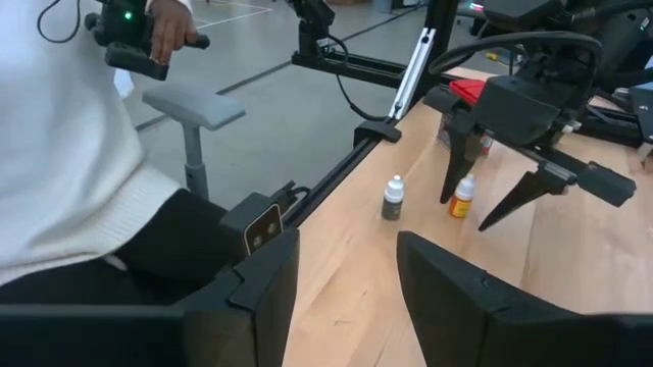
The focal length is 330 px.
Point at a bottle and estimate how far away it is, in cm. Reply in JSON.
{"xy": [461, 202], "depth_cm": 32.5}
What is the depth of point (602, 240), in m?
0.316
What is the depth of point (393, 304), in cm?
26.0
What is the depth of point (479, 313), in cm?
6.0
